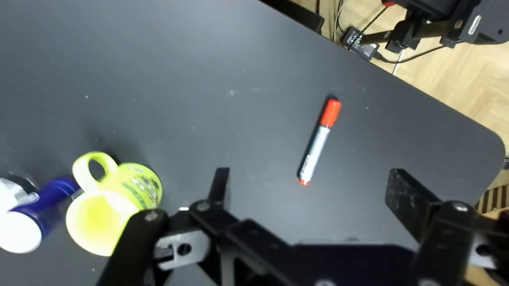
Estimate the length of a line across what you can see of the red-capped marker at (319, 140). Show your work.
Actual size ≈ 13.4 cm
Opposite edges: (302, 184), (336, 100)
Apparent size = √((336 - 302)² + (184 - 100)²) = 91 px
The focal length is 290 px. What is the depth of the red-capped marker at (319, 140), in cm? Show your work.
Distance from the camera = focal length · actual size / apparent size = 290 · 13.4 / 91 = 42.7 cm
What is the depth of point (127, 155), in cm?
41.8
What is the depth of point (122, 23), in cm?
36.6
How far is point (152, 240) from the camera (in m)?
0.094
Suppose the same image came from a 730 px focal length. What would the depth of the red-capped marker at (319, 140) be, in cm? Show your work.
Distance from the camera = focal length · actual size / apparent size = 730 · 13.4 / 91 = 107.5 cm
